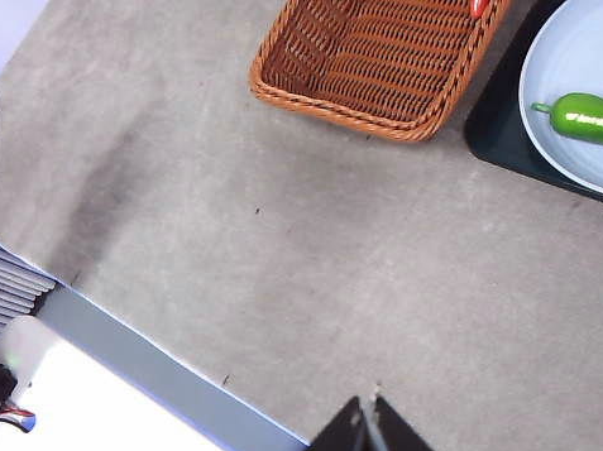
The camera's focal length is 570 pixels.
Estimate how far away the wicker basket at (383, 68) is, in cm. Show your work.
Real span ≈ 18.3 cm
Opposite edges: (250, 70), (473, 70)
Span in the image = 473 − 250 = 223 px
Depth = focal length × real span ÷ span in the image = 570 × 18.3 ÷ 223 = 46.8 cm
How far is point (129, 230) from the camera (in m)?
0.575
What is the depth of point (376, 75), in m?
0.504
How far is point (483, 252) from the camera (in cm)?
43.3
